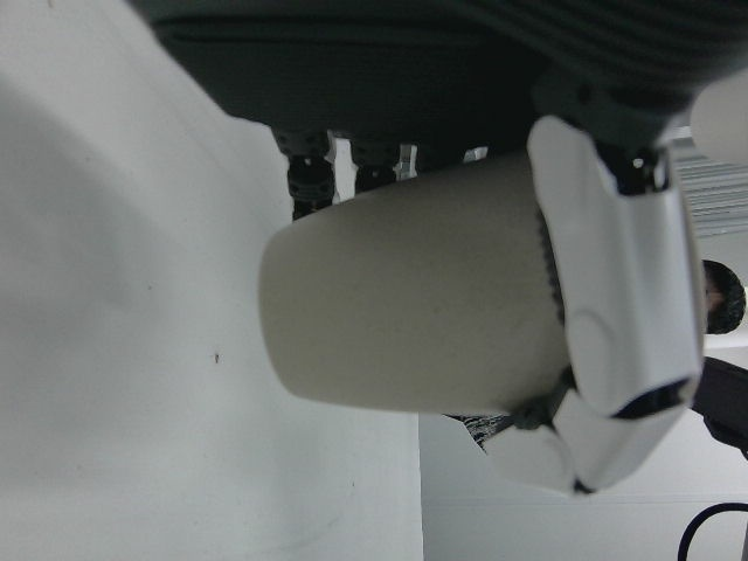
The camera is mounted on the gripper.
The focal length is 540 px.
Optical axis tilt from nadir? About 78°
